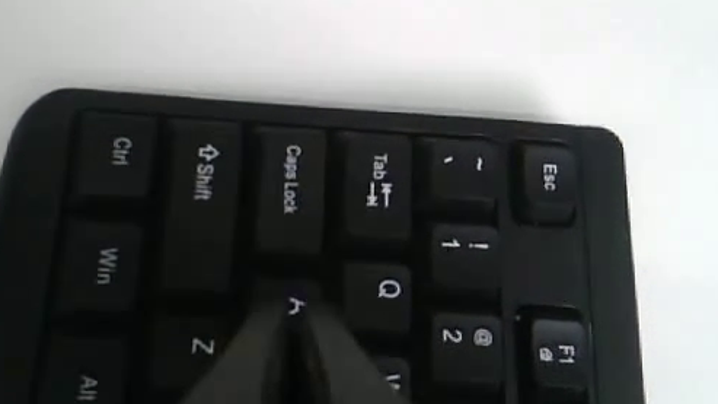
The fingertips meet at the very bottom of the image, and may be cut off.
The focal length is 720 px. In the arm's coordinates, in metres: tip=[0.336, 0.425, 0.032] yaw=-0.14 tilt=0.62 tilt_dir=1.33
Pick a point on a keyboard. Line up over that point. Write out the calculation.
Keyboard: pixel (466, 239)
Where the gripper would land: (272, 386)
Gap right in the image ~ 0.039 m
Gap up in the image ~ 0.031 m
Image right, in the arm's axes = (cos(yaw), sin(yaw)) = (cos(-0.14), sin(-0.14)) = (0.990, -0.140)
Image up, in the arm's axes = (-sin(yaw), cos(yaw)) = (0.140, 0.990)
Move = gap right * image right + gap up * image up = 0.039 * (0.990, -0.140) + 0.031 * (0.140, 0.990) = (0.043, 0.025) m
New position = tip + move = (0.336, 0.425) + (0.043, 0.025) = (0.379, 0.450) m
Length of the move = sqrt(0.043**2 + 0.025**2) = 0.050 m
Lined up before the move (within 0.02 m)? 0.050 >= 0.02, so no
